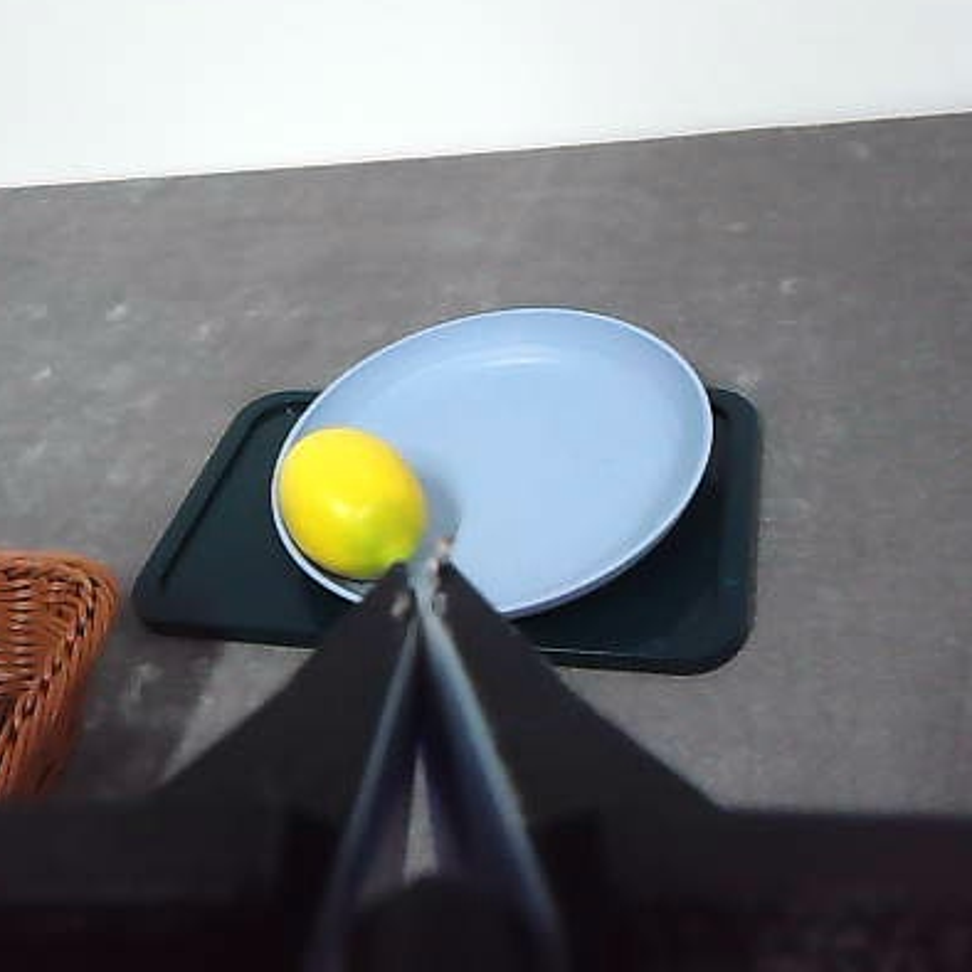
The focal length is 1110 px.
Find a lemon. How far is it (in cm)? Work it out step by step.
Location: (351, 499)
Edges: (301, 553), (399, 455)
Span in pixels = sqrt((399 - 301)**2 + (553 - 455)**2) = 139 px
Actual span ~ 5.7 cm
Depth = focal length * actual span / span in pixels = 1110 * 5.7 / 139 = 45.5 cm
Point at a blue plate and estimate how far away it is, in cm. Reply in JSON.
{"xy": [576, 435], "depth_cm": 51.8}
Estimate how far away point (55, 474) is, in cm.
60.3
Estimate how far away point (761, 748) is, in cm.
38.4
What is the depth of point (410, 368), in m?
0.57
